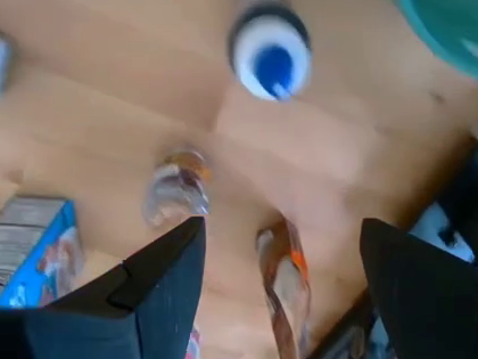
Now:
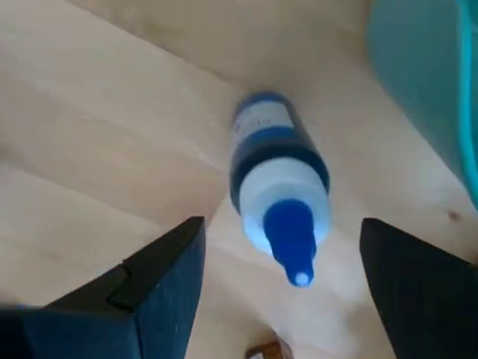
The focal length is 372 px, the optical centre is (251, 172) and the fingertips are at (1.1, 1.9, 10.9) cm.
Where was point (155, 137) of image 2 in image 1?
[164, 35]
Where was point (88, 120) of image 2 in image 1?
[105, 22]
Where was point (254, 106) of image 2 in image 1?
out of view
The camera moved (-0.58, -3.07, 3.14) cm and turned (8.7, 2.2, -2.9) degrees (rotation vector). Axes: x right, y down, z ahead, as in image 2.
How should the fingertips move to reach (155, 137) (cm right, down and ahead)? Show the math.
Same point in image 1: (164, 35)
Lens distortion: small
Without the rotation = (164, 35) rotated by (-8.7, -2.2, 2.9) degrees = (158, 91)
Shift in y = 91 - 137 = -46 px
Pixels from centre = 91 - 172 = -81 px
Depth = (focal length × move down - pixels from centre × move ahead) / shift = (372 × (-3.07) - (-81) × 3.14) / (-46) = (-1142.04 - (-254.34)) / (-46) = -887.7 / (-46) = 19.3 cm
Right of the camera = (x - centre x) × depth / focal length = (155 - 251) × 19.3 / 372 = -5.0 cm
Down from the camera = (y - centre y) × depth / focal length = (137 - 172) × 19.3 / 372 = -1.8 cm
From the fingertips = (right, down, depth) - fingertips = (-5.0, -1.8, 19.3) - (1.1, 1.9, 10.9) = (-6.1, -3.7, 8.4) cm
Would the fingertips close on that exact spot? no
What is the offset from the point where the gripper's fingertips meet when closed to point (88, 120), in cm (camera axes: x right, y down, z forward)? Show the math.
Same point in image 1: (105, 22)
Lens distortion: small
Without the rotation = (105, 22) rotated by (-8.7, -2.2, 2.9) degrees = (102, 75)
Shift in y = 75 - 120 = -45 px
Pixels from centre = 75 - 172 = -97 px
Depth = (focal length × move down - pixels from centre × move ahead) / shift = (372 × (-3.07) - (-97) × 3.14) / (-45) = (-1142.04 - (-304.58)) / (-45) = -837.46 / (-45) = 18.6 cm
Right of the camera = (x - centre x) × depth / focal length = (88 - 251) × 18.6 / 372 = -8.2 cm
Down from the camera = (y - centre y) × depth / focal length = (120 - 172) × 18.6 / 372 = -2.6 cm
From the fingertips = (right, down, depth) - fingertips = (-8.2, -2.6, 18.6) - (1.1, 1.9, 10.9) = (-9.3, -4.5, 7.7) cm
Would the fingertips close on that exact spot? no
